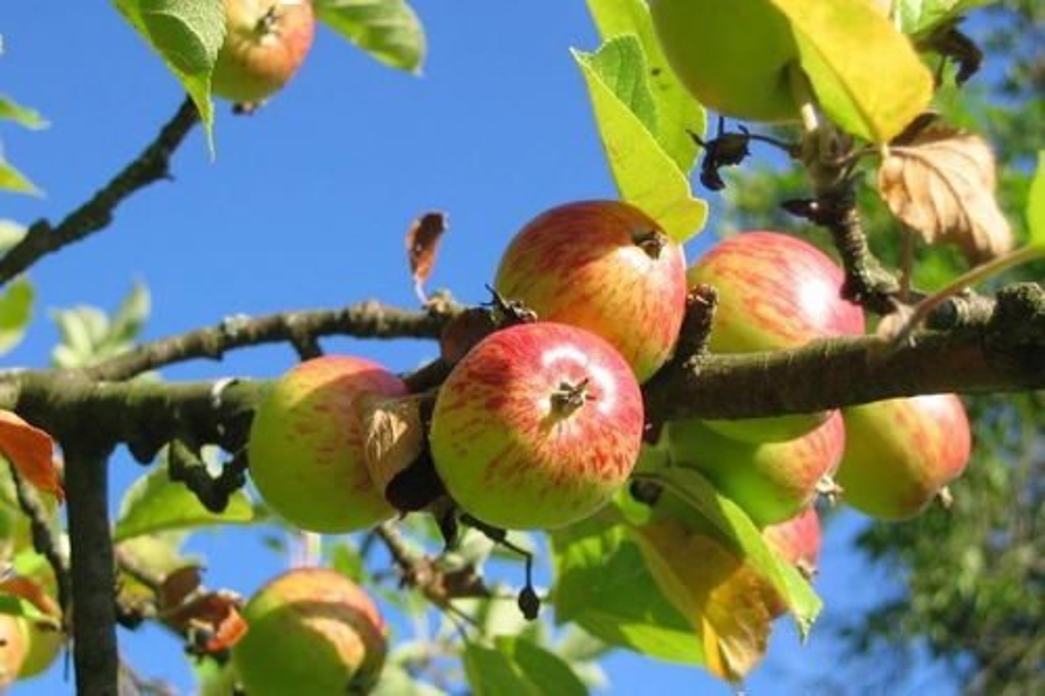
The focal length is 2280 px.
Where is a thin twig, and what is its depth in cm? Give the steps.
Position in the image: (274, 333)
Edge pixels: (86, 370), (454, 312)
Size in pixels = sqrt((454 - 86)^2 + (370 - 312)^2) = 373 px
Real size: about 15.3 cm
Distance from the camera = focal length * real size / size in pixels = 2280 * 15.3 / 373 = 93.5 cm
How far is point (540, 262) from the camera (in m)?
0.720
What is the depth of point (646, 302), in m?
0.702
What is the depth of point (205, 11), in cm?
66.0
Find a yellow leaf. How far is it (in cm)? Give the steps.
Position in the image: (711, 594)
Edge pixels: (657, 523), (759, 659)
Size in pixels = sqrt((759 - 657)^2 + (659 - 523)^2) = 170 px
Real size: about 6.1 cm
Distance from the camera = focal length * real size / size in pixels = 2280 * 6.1 / 170 = 81.8 cm
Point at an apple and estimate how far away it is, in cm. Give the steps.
Position in the image: (536, 427)
Edge pixels: (448, 492), (625, 362)
Size in pixels = sqrt((625 - 448)^2 + (492 - 362)^2) = 220 px
Real size: about 6.4 cm
Distance from the camera = focal length * real size / size in pixels = 2280 * 6.4 / 220 = 66.3 cm
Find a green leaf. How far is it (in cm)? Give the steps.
Position in the image: (638, 153)
Edge pixels: (577, 51), (686, 239)
Size in pixels = sqrt((686 - 577)^2 + (239 - 51)^2) = 217 px
Real size: about 6.8 cm
Distance from the camera = focal length * real size / size in pixels = 2280 * 6.8 / 217 = 71.4 cm
